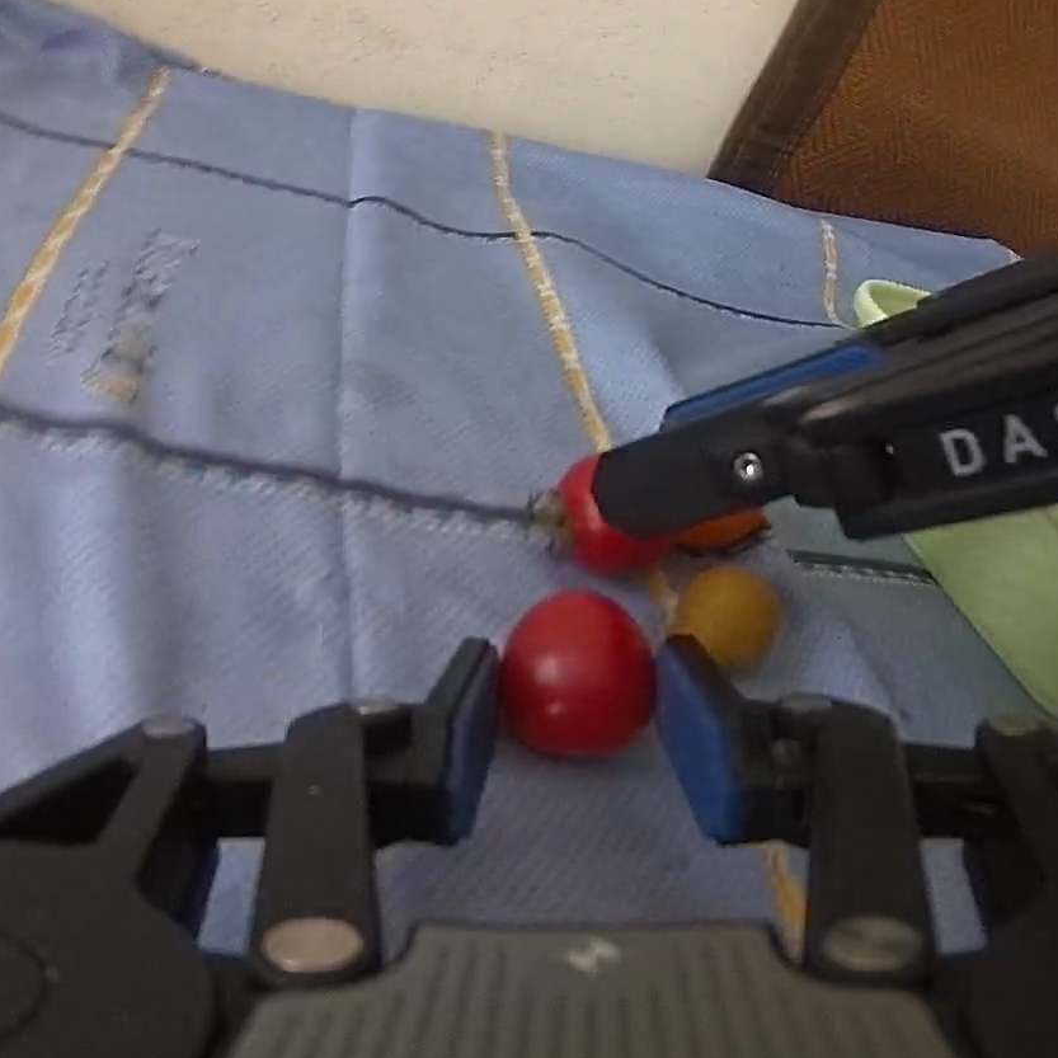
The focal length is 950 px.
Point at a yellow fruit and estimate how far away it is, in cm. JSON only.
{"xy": [727, 609], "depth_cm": 19.9}
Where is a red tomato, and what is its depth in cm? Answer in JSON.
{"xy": [578, 659], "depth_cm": 15.2}
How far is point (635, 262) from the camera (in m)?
0.398
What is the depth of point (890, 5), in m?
0.418
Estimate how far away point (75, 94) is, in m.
0.327
